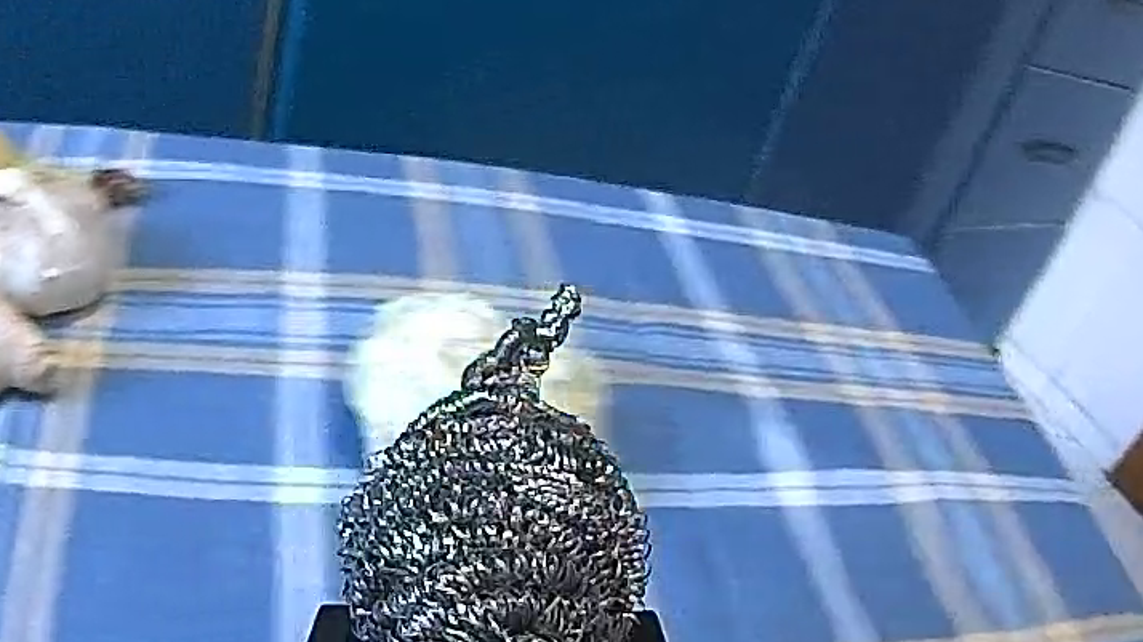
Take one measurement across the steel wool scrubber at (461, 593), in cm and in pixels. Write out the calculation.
Actual size ~ 3.6 cm
Edges: (350, 608), (649, 569)
Apparent size = sqrt((649 - 350)**2 + (608 - 569)**2) = 302 px
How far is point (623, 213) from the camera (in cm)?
41.2
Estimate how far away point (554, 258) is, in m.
0.371
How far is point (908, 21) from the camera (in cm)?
83.4
